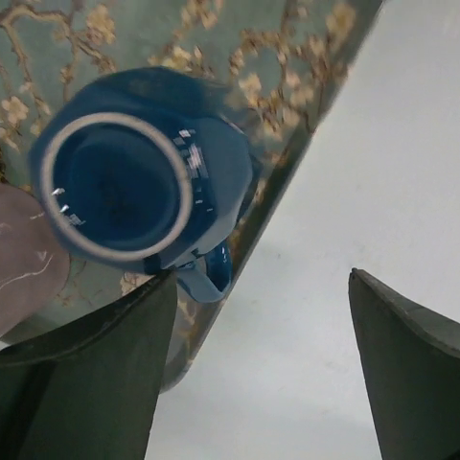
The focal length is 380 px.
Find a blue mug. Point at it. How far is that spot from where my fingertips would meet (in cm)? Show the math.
Where the fingertips would meet: pixel (262, 277), depth ~ 14.9 cm
Blue mug: pixel (141, 167), depth ~ 12.0 cm
Forward = object depth - fingertip depth = 12.0 - 14.9 = -2.9 cm
Right of the fingertips ~ -3.8 cm
Down from the fingertips ~ -3.9 cm
Total distance = sqrt(forward**2 + right**2 + down**2) = sqrt((-2.9)**2 + (-3.8)**2 + (-3.9)**2) = 6.2 cm
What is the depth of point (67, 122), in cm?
11.3
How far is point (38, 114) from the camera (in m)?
0.22
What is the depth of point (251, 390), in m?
0.28
